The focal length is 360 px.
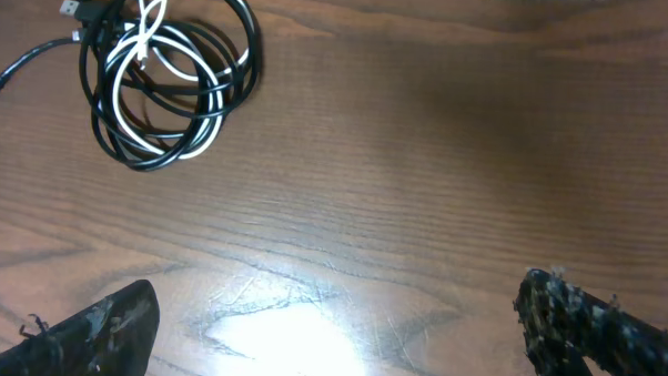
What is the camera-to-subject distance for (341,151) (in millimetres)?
254

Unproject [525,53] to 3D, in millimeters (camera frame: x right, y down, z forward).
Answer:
(130, -91, 243)

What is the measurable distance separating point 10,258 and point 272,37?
26.9cm

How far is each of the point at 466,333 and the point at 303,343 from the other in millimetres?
112

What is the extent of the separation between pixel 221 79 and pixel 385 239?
6.54 inches

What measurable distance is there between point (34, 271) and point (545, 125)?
0.392 metres

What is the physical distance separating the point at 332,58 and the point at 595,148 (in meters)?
0.187

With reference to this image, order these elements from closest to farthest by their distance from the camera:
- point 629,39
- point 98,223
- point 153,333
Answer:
point 153,333
point 629,39
point 98,223

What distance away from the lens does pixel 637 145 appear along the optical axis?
0.771 ft

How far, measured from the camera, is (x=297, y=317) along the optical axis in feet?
0.837

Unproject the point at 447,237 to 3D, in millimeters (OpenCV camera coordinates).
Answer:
(77, 34, 246)

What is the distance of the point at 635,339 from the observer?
2.55 inches

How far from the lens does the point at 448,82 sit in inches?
9.75

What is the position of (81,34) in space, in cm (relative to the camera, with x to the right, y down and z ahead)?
(-18.7, -11.3, 25.9)

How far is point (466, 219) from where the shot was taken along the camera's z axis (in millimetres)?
245

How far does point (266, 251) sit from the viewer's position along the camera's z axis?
25.8 centimetres

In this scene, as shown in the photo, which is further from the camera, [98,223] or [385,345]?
[98,223]

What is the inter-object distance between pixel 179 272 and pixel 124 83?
14.9 cm

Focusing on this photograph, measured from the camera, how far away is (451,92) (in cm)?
24.7

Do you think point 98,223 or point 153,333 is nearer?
point 153,333

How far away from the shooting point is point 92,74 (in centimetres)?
27.5

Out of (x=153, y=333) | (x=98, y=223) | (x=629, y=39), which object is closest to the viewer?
(x=153, y=333)
